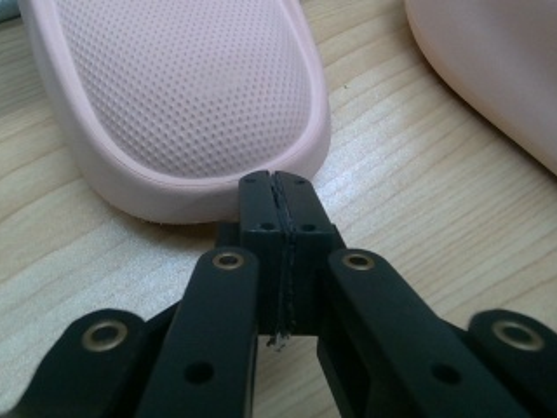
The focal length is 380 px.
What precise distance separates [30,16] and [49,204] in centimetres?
5.8

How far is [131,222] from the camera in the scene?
4.63 inches

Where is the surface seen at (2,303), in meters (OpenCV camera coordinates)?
(-0.078, 0.027, 0.101)

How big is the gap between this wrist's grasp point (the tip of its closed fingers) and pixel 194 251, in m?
0.030

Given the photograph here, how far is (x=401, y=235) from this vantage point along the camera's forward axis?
0.436 ft

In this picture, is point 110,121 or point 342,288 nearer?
point 342,288

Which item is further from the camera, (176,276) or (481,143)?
(481,143)

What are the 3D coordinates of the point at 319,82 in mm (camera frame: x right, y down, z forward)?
(12, -38, 116)

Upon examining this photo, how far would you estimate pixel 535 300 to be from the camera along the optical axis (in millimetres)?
131

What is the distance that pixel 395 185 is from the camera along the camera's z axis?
0.141 meters

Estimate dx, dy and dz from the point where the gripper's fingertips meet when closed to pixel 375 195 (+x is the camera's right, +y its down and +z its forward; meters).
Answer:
(0.038, 0.000, 0.030)

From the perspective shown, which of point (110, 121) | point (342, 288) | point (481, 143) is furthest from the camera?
point (481, 143)

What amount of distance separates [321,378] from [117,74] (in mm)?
104

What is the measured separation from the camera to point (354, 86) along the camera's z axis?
159 mm

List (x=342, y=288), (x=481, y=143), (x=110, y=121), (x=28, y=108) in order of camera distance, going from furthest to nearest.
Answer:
(x=481, y=143) → (x=28, y=108) → (x=110, y=121) → (x=342, y=288)

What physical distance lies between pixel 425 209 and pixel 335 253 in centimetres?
7.6

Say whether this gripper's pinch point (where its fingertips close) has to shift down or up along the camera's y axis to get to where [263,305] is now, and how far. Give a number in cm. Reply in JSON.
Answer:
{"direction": "down", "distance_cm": 2.4}

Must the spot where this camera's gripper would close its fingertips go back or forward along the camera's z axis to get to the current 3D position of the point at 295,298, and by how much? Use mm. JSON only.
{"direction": "back", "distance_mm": 29}

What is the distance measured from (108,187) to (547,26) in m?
0.147

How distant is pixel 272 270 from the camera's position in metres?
0.077

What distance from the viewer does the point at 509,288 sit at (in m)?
0.131

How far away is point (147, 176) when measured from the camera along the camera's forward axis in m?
0.101

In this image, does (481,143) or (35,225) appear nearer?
(35,225)

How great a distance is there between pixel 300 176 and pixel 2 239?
92 mm

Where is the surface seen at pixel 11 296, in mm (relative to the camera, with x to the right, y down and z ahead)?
(-77, 25, 102)

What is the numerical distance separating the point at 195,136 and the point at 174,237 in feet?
0.113

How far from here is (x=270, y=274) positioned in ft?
0.254
